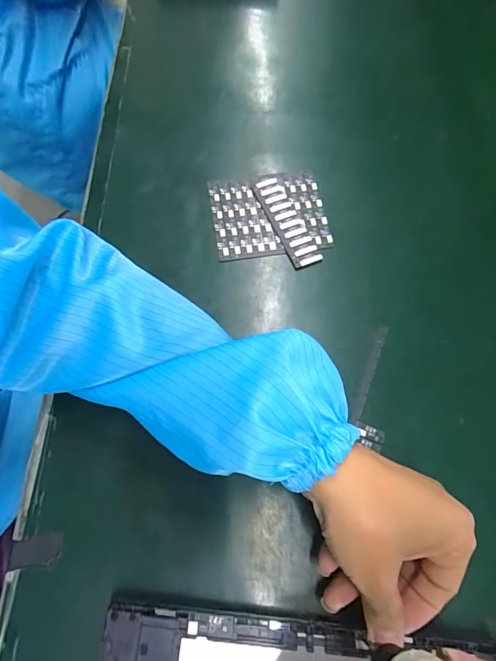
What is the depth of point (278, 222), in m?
0.343
